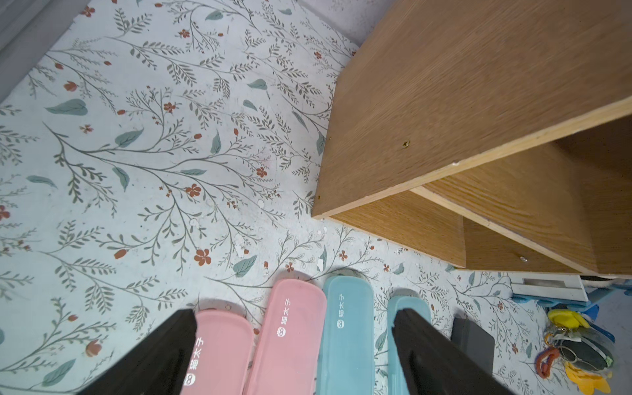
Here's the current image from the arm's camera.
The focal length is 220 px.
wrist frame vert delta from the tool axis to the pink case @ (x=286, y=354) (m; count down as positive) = 0.17
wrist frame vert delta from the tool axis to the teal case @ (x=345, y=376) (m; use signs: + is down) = 0.22
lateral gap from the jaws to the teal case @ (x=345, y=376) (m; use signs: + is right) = 0.05
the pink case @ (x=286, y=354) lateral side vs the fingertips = left
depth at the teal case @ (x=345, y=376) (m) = 0.27
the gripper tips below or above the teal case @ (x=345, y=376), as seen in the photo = above
